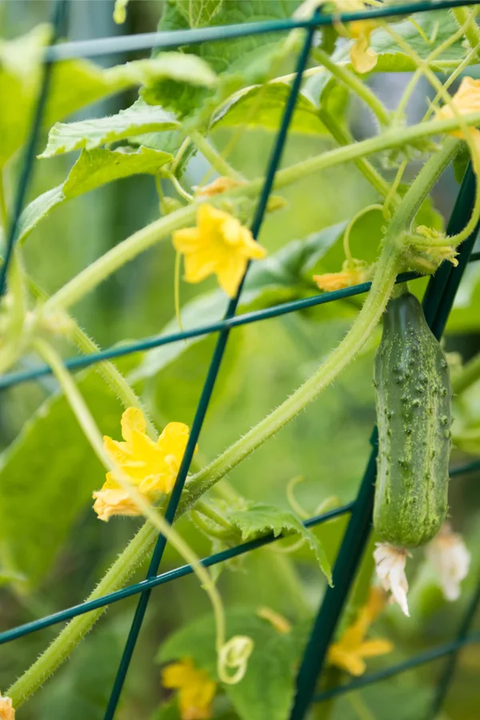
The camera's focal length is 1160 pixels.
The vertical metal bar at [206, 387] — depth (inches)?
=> 16.8 inches.
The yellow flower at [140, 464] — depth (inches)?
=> 16.9 inches.
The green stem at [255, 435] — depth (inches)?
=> 17.4 inches.
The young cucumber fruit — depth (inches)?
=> 17.8 inches.
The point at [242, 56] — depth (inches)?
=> 16.4 inches.
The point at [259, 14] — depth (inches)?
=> 17.3 inches.
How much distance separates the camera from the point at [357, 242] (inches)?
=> 24.6 inches.
